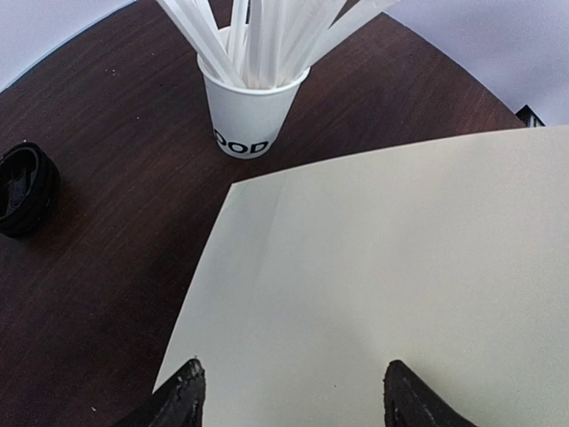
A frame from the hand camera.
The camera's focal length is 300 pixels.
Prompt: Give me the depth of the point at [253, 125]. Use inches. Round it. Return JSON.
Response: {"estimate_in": 9}

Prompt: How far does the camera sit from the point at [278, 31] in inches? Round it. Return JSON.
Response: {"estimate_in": 5}

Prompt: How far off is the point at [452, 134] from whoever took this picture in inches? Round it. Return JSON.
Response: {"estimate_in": 15}

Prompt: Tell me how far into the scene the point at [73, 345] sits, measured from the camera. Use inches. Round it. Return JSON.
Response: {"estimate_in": 8}

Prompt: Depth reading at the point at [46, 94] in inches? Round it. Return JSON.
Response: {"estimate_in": 11}

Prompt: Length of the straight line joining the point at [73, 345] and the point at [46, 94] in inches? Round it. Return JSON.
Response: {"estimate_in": 12}

